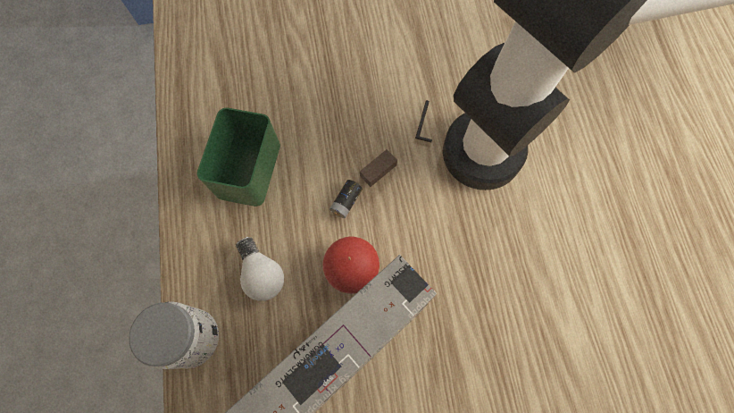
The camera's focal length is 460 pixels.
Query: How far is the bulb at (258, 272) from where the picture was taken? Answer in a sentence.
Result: The camera's distance to the bulb at (258, 272) comes out to 58.5 centimetres.
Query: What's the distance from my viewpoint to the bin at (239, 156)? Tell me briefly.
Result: The bin at (239, 156) sits 69.5 centimetres from the camera.
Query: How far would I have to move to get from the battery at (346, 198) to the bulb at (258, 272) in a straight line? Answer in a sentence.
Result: Taking depth into account, the battery at (346, 198) and the bulb at (258, 272) are 15.6 centimetres apart.
